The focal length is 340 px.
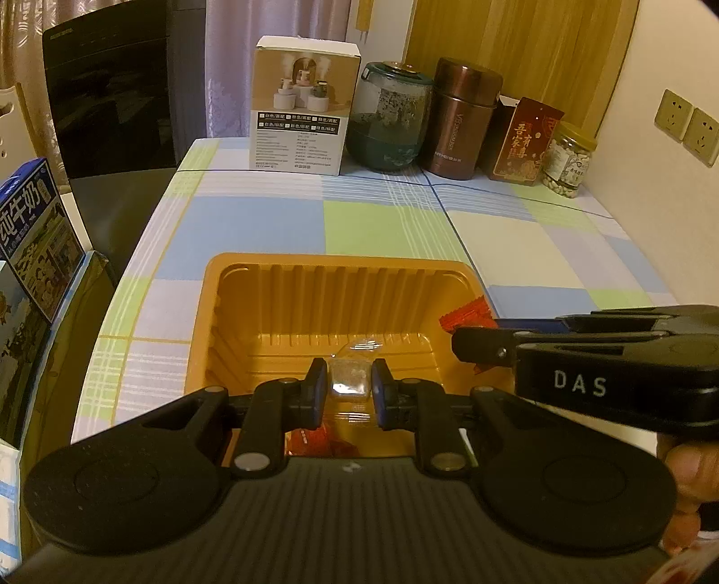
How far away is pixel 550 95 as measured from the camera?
1.690ft

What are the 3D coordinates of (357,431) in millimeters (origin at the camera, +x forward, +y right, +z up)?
(226, 5, -105)

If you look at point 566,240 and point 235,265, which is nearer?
point 235,265

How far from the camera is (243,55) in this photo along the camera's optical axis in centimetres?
107.0

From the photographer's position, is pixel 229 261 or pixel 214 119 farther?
pixel 214 119

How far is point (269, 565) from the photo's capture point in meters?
0.035

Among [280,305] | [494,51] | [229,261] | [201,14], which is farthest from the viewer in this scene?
[201,14]

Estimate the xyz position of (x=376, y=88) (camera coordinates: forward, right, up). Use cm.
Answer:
(41.4, 3.7, 27.6)

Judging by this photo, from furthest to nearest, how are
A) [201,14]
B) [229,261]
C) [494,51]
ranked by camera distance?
[201,14]
[494,51]
[229,261]

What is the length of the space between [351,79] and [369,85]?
0.058 m

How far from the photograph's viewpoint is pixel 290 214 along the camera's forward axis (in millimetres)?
391

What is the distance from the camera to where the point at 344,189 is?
45.0 centimetres

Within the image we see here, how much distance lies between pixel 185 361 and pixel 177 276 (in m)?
0.098

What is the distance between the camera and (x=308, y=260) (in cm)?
24.6

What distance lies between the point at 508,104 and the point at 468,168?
0.140 metres

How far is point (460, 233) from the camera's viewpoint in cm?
42.4

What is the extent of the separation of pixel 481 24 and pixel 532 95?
18.3 centimetres

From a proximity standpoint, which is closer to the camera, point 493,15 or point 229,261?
point 229,261

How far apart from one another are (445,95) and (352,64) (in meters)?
0.171

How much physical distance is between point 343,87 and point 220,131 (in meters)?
1.166

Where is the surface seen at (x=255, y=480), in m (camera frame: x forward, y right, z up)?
(0.054, -0.018, -0.037)

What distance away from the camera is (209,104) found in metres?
1.190

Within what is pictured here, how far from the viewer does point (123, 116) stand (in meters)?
0.498
